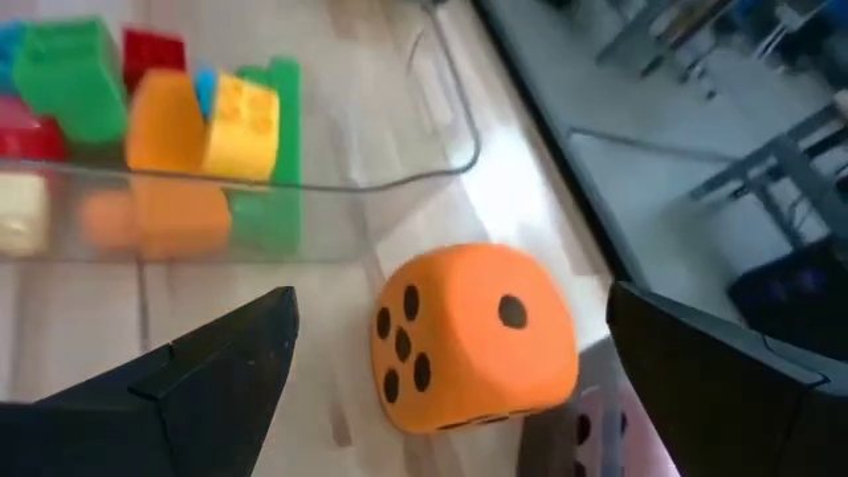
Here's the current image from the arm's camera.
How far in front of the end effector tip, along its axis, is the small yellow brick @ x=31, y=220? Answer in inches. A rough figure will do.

3

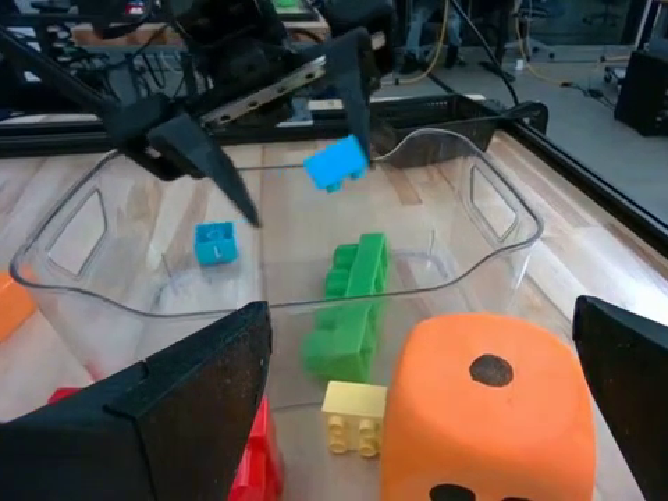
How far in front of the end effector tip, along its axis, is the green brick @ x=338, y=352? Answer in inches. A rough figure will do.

5

